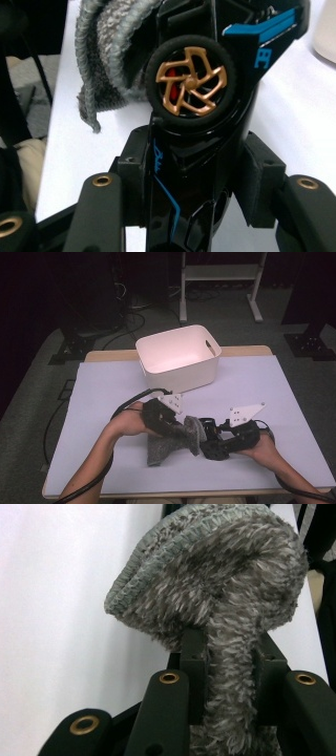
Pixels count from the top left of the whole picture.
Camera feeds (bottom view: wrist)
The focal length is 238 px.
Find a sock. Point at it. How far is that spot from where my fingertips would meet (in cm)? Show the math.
Where the fingertips would meet: at (221, 640), depth ≈ 11.4 cm
Sock: at (216, 586), depth ≈ 9.0 cm
Ahead = object depth - fingertip depth = 9.0 - 11.4 = -2.4 cm
Right of the fingertips ≈ -0.4 cm
Down from the fingertips ≈ -2.2 cm
Straight-line distance = √(ahead² + right² + down²) = √((-2.4)² + (-0.4)² + (-2.2)²) = 3.3 cm
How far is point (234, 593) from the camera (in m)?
0.088
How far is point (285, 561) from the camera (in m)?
0.084
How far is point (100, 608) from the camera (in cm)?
22.0
